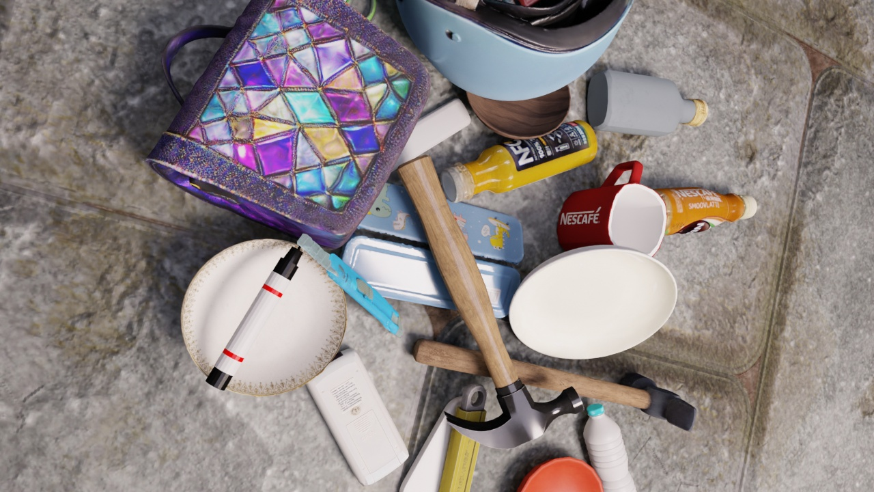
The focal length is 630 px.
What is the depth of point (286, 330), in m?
0.560
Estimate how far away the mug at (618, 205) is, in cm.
72.9
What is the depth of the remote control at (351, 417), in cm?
64.6
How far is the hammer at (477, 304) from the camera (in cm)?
63.8
